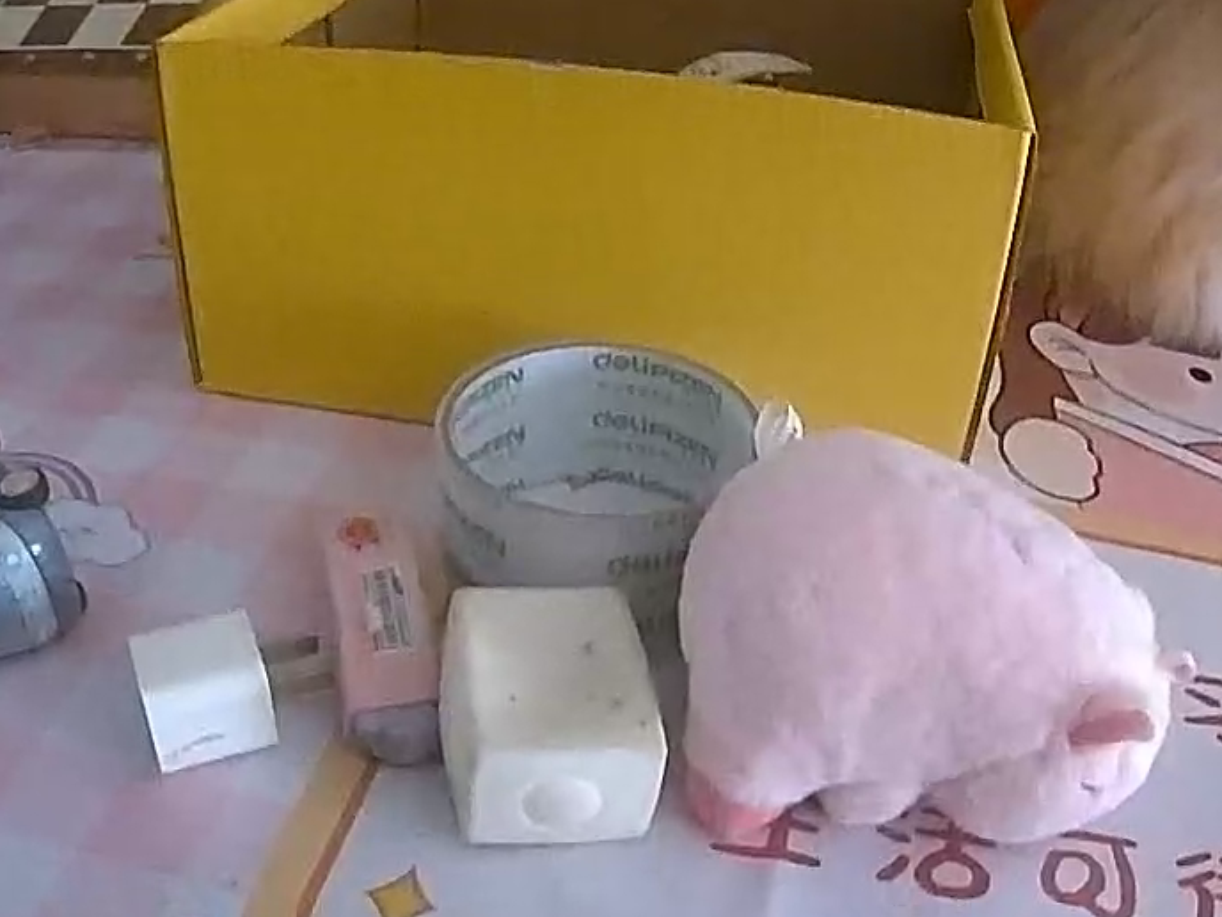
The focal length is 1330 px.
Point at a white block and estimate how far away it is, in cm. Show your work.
Location: (551, 713)
Opposite edges: (552, 589), (555, 845)
Span in the image = sqrt((555 - 552)^2 + (845 - 589)^2) = 256 px
Physical span: about 5.7 cm
Depth = focal length * physical span / span in the image = 1330 * 5.7 / 256 = 29.6 cm
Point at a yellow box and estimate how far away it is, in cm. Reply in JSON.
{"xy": [583, 215], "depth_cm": 33.5}
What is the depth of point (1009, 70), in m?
0.333
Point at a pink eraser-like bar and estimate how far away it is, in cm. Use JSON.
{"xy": [382, 615], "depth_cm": 30.9}
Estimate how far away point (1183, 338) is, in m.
0.447
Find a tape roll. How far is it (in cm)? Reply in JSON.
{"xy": [595, 464], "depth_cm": 37.3}
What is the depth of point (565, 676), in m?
0.279
